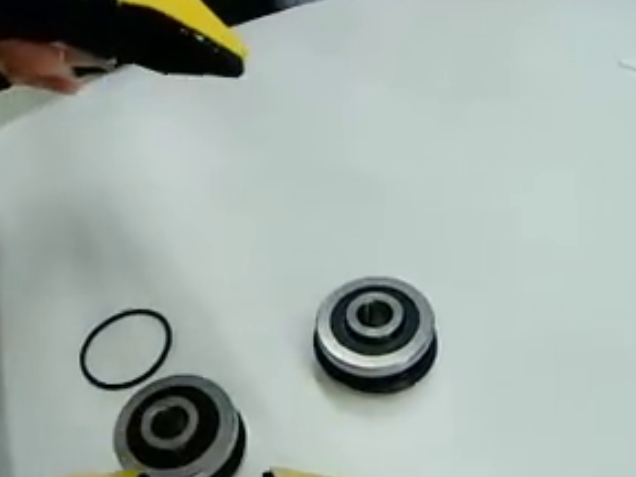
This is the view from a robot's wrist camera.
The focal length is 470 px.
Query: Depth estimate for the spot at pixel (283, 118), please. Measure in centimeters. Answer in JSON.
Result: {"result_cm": 33.3}
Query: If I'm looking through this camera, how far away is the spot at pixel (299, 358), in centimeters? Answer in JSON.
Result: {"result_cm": 17.2}
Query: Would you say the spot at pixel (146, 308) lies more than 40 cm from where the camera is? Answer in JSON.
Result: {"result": false}
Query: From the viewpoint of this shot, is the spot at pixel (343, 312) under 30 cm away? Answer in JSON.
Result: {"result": true}
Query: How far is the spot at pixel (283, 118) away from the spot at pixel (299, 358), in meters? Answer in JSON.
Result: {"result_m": 0.209}
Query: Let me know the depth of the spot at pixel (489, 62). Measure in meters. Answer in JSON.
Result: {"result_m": 0.373}
